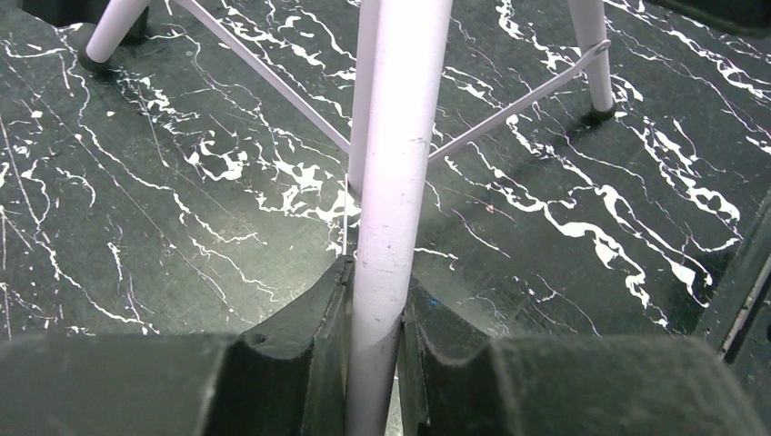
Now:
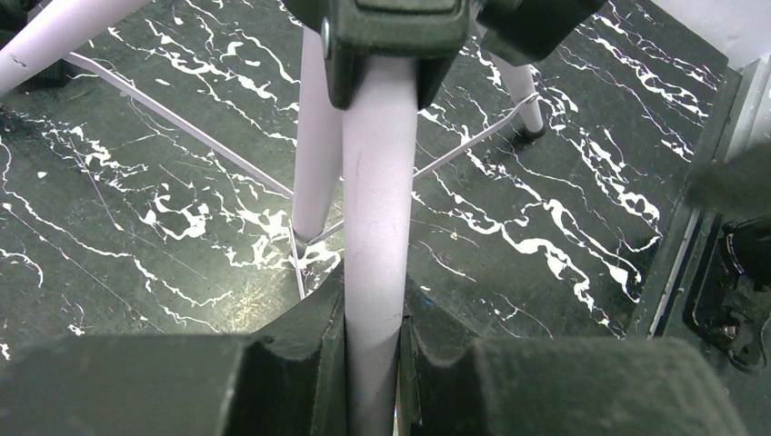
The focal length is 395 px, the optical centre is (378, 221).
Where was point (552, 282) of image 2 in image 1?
[599, 271]
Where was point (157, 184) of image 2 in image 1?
[205, 131]
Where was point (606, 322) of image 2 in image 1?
[664, 322]
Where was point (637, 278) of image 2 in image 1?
[707, 280]
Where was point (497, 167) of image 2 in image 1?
[545, 147]
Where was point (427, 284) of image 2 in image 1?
[456, 253]
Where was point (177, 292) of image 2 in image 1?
[207, 226]
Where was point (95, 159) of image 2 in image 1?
[155, 105]
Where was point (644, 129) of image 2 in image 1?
[724, 124]
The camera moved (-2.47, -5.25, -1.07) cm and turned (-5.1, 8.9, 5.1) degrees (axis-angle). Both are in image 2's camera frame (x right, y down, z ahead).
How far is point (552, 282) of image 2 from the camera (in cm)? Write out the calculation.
Same point in image 1: (599, 271)
Lens distortion: small
With the camera's turn undone = (599, 271) rotated by (5.1, -8.9, -5.1) degrees = (525, 218)
Disparity in y = 218 - 282 = -64 px
Pixels from centre = 218 - 221 = -3 px
Depth = (focal length * move down - pixels from centre * move ahead) / disparity = (395 * (-5.25) - (-3) * (-1.07)) / (-64) = (-2073.75 - 3.21) / (-64) = -2076.96 / (-64) = 32.5 cm
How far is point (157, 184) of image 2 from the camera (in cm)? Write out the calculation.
Same point in image 1: (205, 131)
Lens distortion: small
With the camera's turn undone = (205, 131) rotated by (5.1, -8.9, -5.1) degrees = (110, 104)
Disparity in y = 104 - 184 = -80 px
Pixels from centre = 104 - 221 = -117 px
Depth = (focal length * move down - pixels from centre * move ahead) / disparity = (395 * (-5.25) - (-117) * (-1.07)) / (-80) = (-2073.75 - 125.19) / (-80) = -2198.94 / (-80) = 27.5 cm
